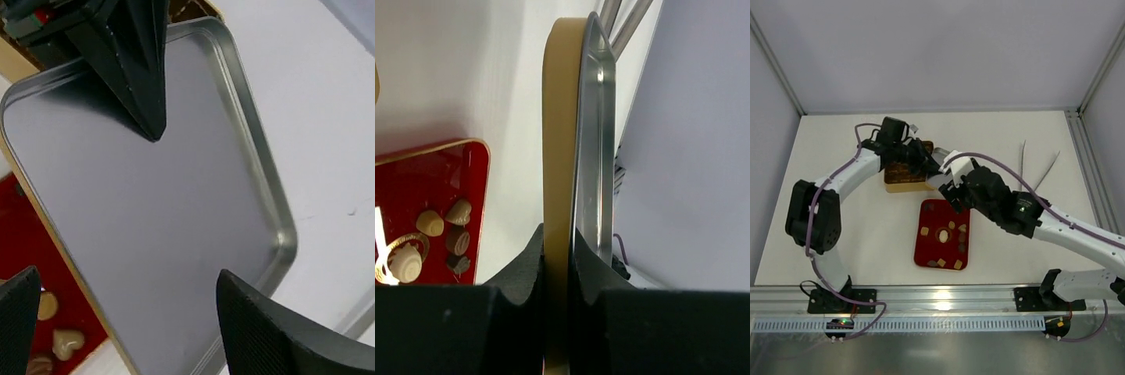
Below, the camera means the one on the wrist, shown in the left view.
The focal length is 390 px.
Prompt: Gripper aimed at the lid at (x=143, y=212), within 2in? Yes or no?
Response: Yes.

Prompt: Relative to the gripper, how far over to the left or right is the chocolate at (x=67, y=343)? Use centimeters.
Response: 5.4cm to the left.

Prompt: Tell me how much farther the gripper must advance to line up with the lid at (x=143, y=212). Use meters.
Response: 0.063m.

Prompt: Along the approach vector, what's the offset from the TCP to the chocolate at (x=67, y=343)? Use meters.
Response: 0.060m.

